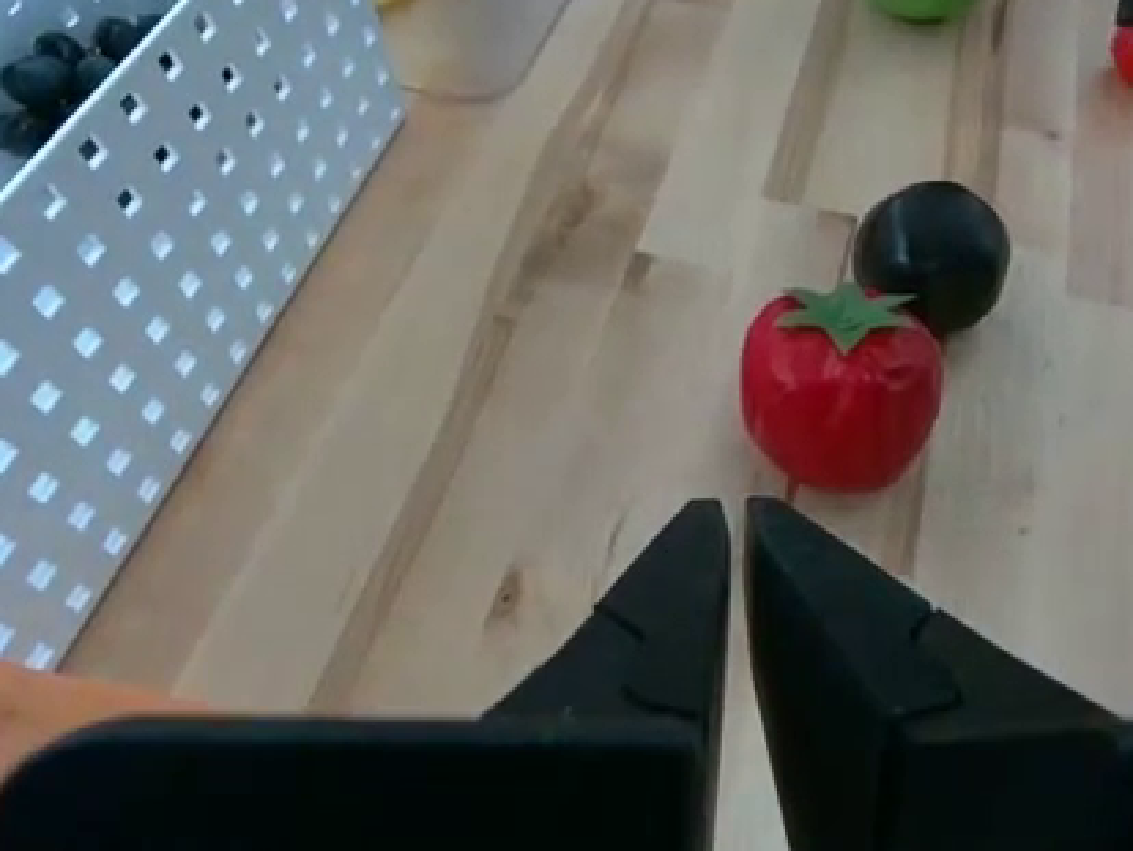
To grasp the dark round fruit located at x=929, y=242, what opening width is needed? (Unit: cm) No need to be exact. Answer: Maybe 6cm.
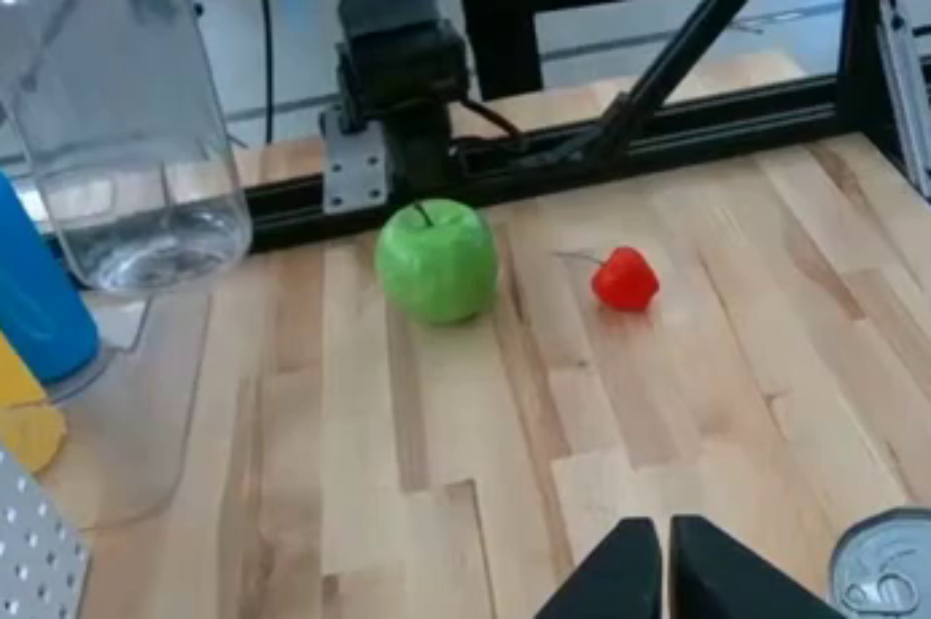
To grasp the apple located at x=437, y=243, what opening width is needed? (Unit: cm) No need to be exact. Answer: Maybe 8cm.
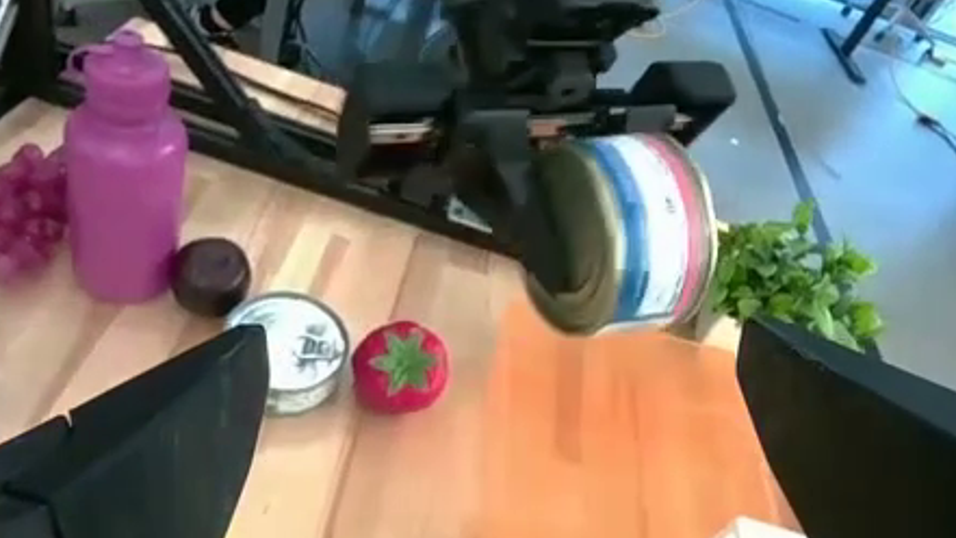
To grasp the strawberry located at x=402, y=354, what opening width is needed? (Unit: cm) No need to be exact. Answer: Maybe 6cm.
